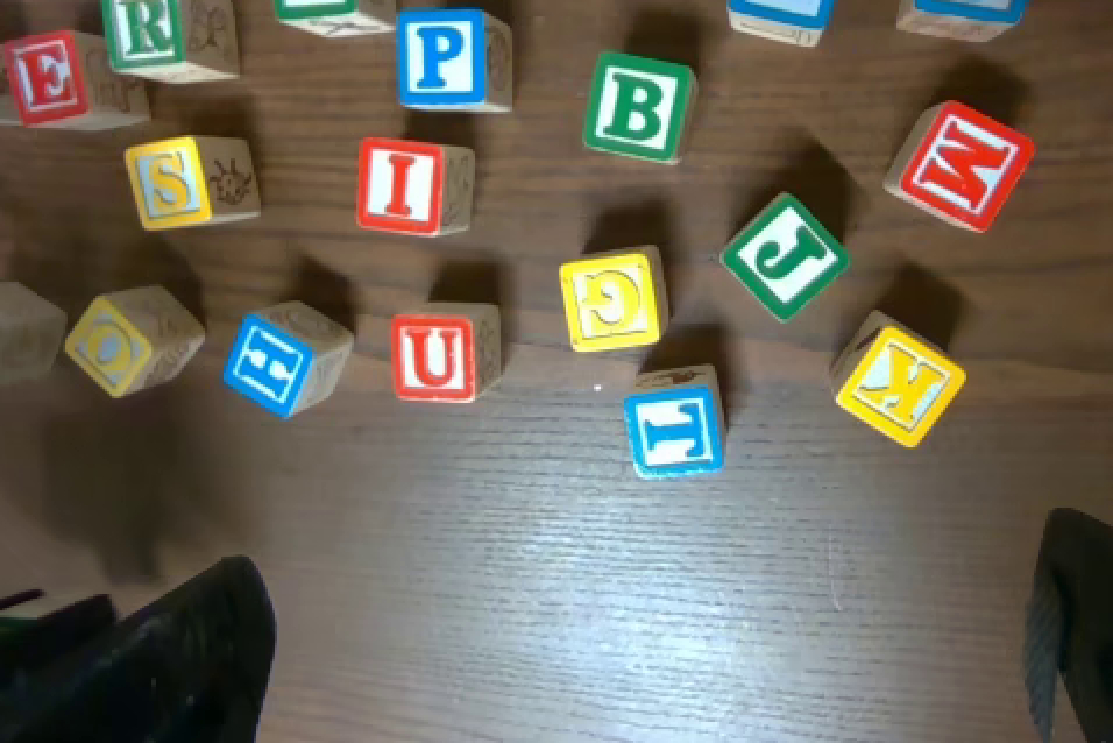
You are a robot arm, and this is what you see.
Input: If a cursor moved straight across the picture from left to right, would it pass the green-faced cube at (641,105) before the yellow block at (904,383)?
Output: Yes
Input: If you subtract the horizontal image position of the yellow block at (904,383) from that of the green-faced cube at (641,105), measured from the left edge, is the result positive?
Output: No
Input: If this photo were turned upside down, which would then appear lower in it: the green-faced cube at (641,105) or the yellow block at (904,383)?
Output: The green-faced cube
Input: If y increases upward from the bottom of the image, is the y of the yellow block at (904,383) minus the y of the green-faced cube at (641,105) negative or positive?
Output: Negative
